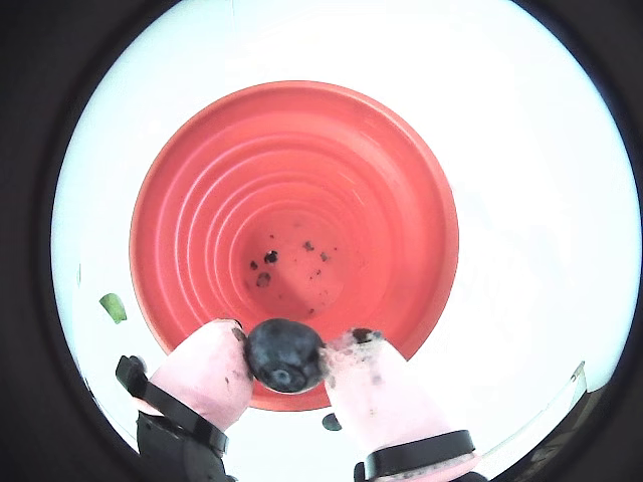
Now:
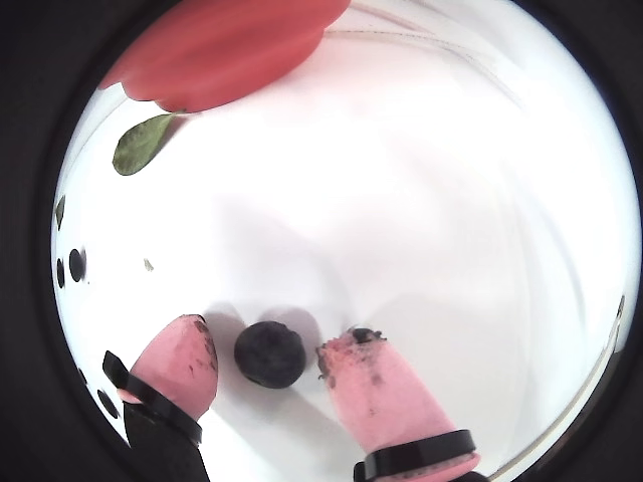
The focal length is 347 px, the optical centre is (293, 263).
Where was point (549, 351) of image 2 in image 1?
out of view
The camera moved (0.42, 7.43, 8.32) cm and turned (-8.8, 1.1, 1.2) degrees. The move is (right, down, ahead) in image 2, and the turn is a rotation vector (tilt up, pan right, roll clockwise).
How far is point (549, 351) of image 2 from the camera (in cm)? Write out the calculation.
Match in image 1: out of view, so can't triangulate
Estimated depth ≈ 12.6 cm
